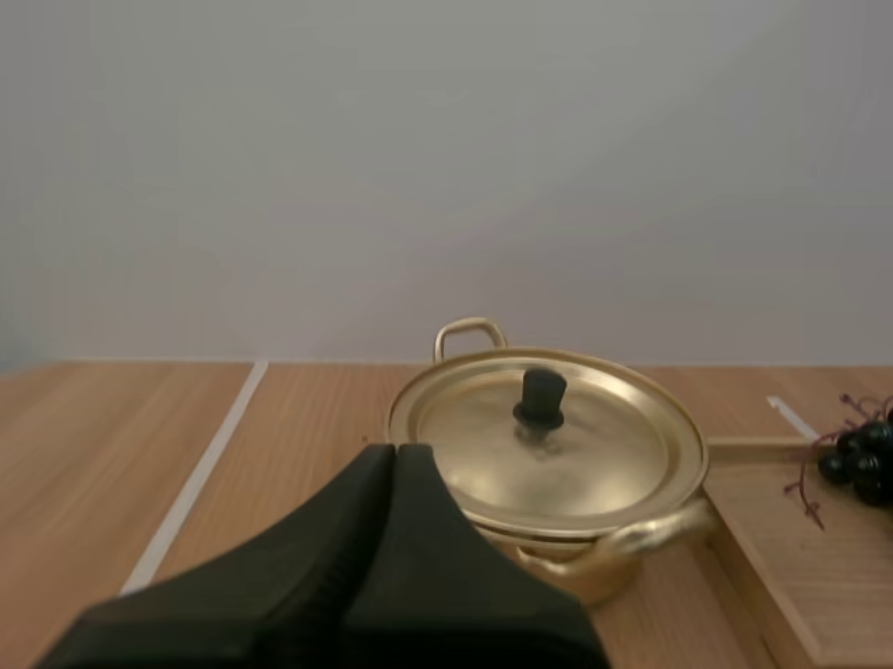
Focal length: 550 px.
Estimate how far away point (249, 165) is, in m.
0.501
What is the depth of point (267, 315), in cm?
57.5
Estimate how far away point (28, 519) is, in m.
0.398
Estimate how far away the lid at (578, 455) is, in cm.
35.2
